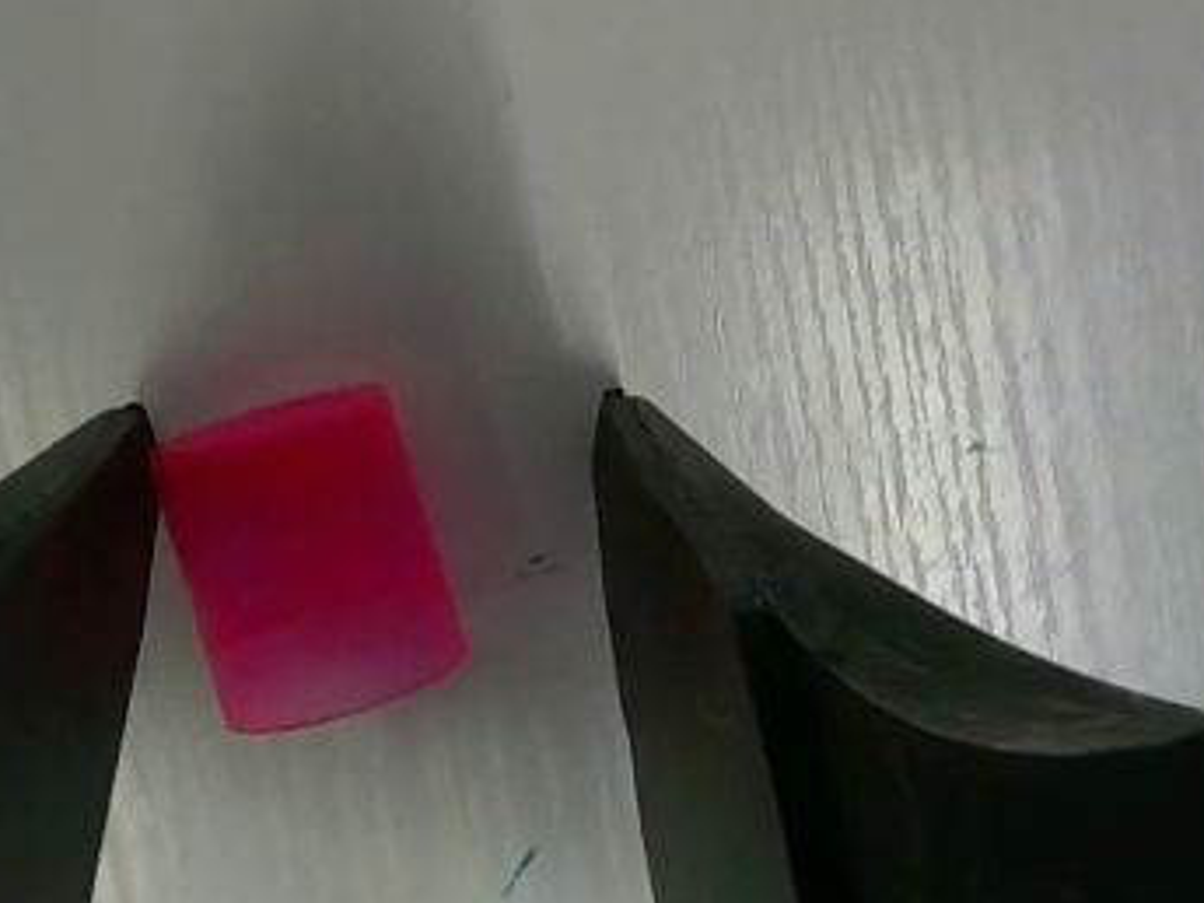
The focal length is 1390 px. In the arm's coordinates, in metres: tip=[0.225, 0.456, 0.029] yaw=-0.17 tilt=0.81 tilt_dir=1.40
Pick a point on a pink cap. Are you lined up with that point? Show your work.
Pink cap: at (288, 502)
Going straight down, the gripper lands at: (374, 430)
Error right in the picture ≈ -0.009 m
Error up in the picture ≈ -0.006 m
Picture right, in the arm's axes = (cos(yaw), sin(yaw)) = (cos(-0.17), sin(-0.17)) = (0.986, -0.169)
Picture up, in the arm's axes = (-sin(yaw), cos(yaw)) = (0.169, 0.986)
Move = error right × picture right + error up × picture up = -0.009 × (0.986, -0.169) + (-0.006) × (0.169, 0.986) = (-0.010, -0.004) m
Goal = tip + move = (0.225, 0.456) + (-0.010, -0.004) = (0.215, 0.452) m
Distance to move = √((-0.010)² + (-0.004)²) = 0.011 m
Lined up (within 0.02 m)? 0.011 < 0.02, so yes
